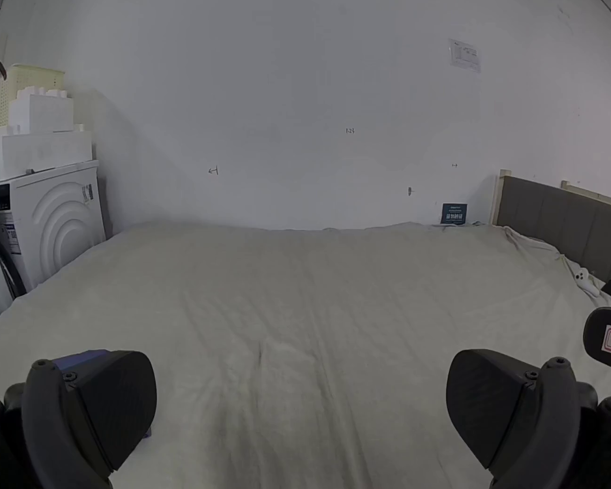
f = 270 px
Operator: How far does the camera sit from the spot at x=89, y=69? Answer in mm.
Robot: 903mm
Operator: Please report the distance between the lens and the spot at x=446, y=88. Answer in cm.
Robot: 112.2cm
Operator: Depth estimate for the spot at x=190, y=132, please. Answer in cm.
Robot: 111.4cm
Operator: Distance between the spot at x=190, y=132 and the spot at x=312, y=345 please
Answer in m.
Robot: 1.101m
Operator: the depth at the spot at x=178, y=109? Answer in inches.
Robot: 41.9in
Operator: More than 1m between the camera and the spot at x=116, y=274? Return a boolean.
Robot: False
